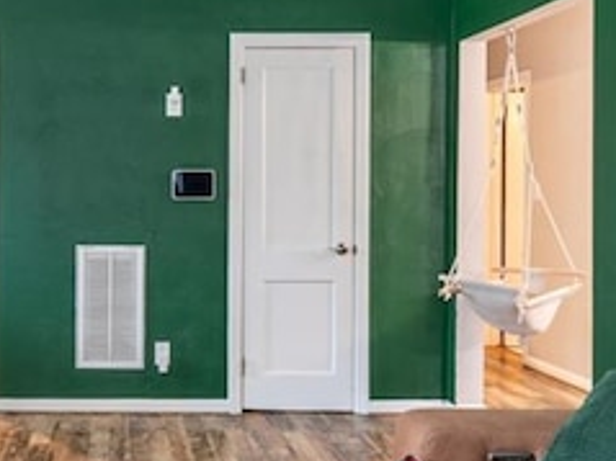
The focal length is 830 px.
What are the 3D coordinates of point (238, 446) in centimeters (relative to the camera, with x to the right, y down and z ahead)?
(-36, 106, 417)

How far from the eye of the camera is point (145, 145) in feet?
15.2

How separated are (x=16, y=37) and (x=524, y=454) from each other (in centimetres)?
339

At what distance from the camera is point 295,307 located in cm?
484

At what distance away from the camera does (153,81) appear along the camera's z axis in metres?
4.62

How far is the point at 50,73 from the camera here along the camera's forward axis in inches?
177

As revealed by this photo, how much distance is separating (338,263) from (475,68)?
134cm

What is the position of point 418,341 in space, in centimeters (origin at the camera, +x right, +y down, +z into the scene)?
(59, 62, 500)

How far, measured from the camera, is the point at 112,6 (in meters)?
4.54

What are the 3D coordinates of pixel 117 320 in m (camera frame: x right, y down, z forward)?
(-1.09, 0.51, 4.64)

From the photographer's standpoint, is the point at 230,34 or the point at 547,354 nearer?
the point at 230,34

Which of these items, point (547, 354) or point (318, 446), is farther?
point (547, 354)

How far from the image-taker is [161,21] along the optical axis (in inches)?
181

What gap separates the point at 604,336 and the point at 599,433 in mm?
1276

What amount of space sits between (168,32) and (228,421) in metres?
2.19

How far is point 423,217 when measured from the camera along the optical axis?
4984 millimetres

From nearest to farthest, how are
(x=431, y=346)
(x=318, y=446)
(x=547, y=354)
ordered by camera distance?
(x=318, y=446), (x=431, y=346), (x=547, y=354)

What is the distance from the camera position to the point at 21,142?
4475 mm

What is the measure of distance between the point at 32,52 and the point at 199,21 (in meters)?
0.96

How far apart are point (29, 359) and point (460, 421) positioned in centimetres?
283

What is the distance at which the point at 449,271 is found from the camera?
499cm

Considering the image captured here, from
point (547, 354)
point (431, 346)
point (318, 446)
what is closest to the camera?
point (318, 446)
